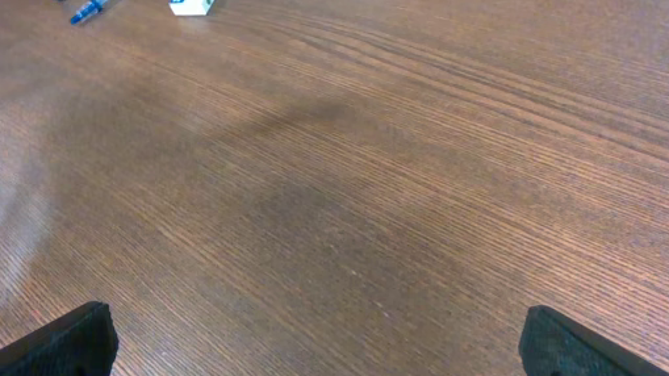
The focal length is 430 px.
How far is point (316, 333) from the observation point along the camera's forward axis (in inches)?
8.04

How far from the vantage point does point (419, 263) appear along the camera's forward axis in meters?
0.215

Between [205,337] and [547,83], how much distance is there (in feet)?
0.809

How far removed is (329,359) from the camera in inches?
7.75

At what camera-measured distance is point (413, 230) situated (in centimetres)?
22.6

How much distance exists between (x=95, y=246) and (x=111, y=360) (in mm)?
182

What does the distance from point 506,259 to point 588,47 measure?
16.6cm

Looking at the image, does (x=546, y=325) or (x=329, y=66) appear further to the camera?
(x=329, y=66)

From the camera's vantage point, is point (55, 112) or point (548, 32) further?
point (55, 112)

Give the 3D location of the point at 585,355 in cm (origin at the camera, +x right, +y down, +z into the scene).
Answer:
(4.3, 2.9, 7.6)

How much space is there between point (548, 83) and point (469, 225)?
0.376 ft

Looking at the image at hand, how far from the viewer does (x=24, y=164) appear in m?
0.301

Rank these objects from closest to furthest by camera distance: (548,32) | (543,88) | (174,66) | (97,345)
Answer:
1. (97,345)
2. (543,88)
3. (548,32)
4. (174,66)

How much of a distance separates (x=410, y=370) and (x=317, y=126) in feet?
0.504

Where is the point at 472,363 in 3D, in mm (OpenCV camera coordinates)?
(59, 75, 187)

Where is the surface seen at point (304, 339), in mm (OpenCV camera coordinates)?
(-14, 71, 203)

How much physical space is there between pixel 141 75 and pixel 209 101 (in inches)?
3.08

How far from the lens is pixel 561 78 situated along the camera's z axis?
0.268 metres

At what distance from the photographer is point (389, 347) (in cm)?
19.6

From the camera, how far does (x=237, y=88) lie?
0.310 meters

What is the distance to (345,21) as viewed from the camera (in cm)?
33.5

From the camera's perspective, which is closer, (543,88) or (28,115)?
(543,88)

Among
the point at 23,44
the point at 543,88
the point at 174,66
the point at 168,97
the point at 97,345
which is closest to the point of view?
the point at 97,345
